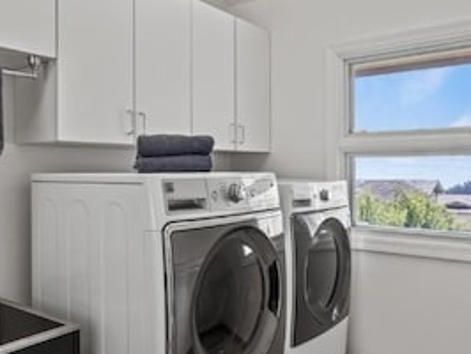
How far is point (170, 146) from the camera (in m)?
1.797
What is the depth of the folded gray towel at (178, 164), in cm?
178.2
